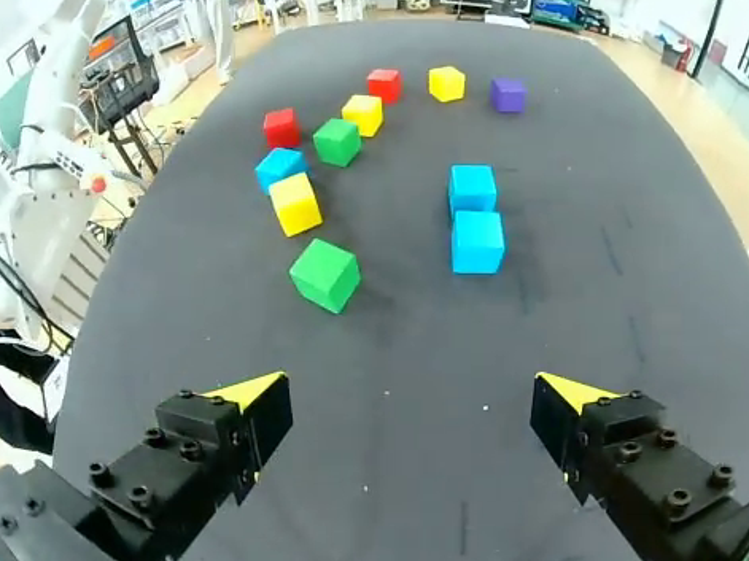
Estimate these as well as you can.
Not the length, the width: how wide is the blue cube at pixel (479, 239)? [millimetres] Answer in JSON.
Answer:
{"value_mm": 33}
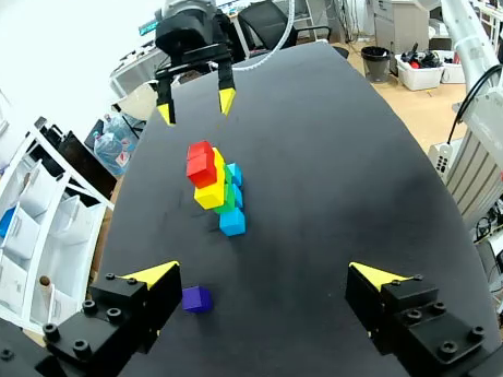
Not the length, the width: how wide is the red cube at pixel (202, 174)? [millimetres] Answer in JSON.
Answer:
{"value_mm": 39}
